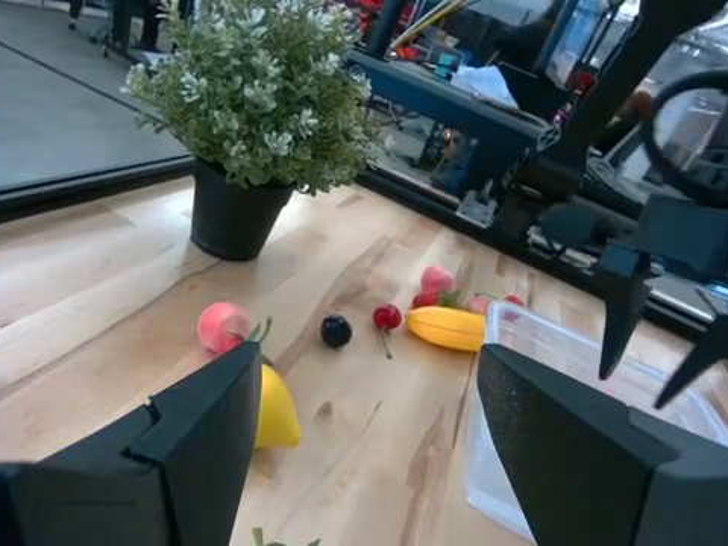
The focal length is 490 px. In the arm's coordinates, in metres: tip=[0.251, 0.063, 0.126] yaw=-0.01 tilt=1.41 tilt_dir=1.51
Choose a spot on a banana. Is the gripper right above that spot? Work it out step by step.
Banana: pixel (445, 328)
Where the gripper would land: below the picture
Error right in the picture: about 0.146 m
Error up in the picture: about 0.270 m
Picture right, in the arm's axes = (cos(yaw), sin(yaw)) = (cos(-0.01), sin(-0.01)) = (1.000, -0.010)
Picture up, in the arm's axes = (-sin(yaw), cos(yaw)) = (0.010, 1.000)
Move = error right * picture right + error up * picture up = 0.146 * (1.000, -0.010) + 0.270 * (0.010, 1.000) = (0.149, 0.269) m
New position = tip + move = (0.251, 0.063) + (0.149, 0.269) = (0.400, 0.332) m
Length of the move = sqrt(0.149^2 + 0.269^2) = 0.308 m
Lined up (within 0.02 m)? 0.308 >= 0.02, so no
